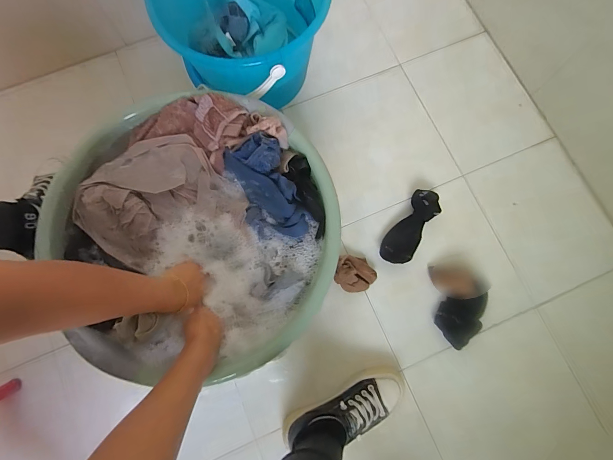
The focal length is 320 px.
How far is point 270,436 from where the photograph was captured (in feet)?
1.948

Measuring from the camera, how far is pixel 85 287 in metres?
0.309

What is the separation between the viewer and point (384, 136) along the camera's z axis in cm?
72.4

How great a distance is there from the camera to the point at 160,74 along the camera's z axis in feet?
2.819

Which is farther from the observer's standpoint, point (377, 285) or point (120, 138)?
point (377, 285)

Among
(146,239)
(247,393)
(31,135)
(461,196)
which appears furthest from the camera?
(31,135)

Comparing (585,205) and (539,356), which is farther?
(585,205)

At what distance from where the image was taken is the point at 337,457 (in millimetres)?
453

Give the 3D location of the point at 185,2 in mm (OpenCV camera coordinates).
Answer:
(-218, -411, 581)

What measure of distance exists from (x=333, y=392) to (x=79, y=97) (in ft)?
3.095

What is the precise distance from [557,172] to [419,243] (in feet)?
1.171

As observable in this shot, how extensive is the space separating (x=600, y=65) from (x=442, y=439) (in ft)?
2.607

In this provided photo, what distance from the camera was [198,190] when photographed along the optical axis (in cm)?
49.8

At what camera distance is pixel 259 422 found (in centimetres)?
60.6

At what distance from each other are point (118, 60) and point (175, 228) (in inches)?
22.84

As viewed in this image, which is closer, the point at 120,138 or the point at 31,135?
the point at 120,138

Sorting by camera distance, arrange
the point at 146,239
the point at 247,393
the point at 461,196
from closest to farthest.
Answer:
the point at 146,239
the point at 247,393
the point at 461,196

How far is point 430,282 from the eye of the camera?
645 millimetres

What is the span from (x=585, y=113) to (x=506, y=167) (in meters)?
0.207

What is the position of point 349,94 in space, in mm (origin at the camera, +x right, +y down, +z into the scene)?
(99, -312, 740)

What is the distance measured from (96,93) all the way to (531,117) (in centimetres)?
107.8

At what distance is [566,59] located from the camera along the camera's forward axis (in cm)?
67.0

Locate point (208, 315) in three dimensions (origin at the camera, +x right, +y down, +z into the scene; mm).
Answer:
(-144, 125, 473)
